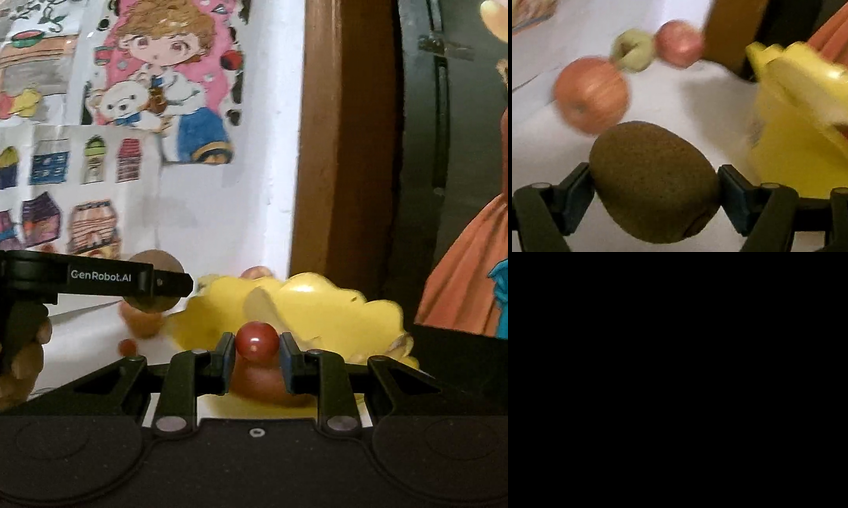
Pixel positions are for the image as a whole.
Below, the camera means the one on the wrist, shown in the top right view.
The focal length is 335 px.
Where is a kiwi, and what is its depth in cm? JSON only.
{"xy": [654, 180], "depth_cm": 12.1}
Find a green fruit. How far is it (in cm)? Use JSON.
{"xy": [633, 50], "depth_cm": 39.2}
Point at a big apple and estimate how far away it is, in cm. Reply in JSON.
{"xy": [591, 95], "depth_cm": 26.1}
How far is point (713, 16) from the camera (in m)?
0.495
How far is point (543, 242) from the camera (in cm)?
6.9
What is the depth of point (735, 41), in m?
0.498
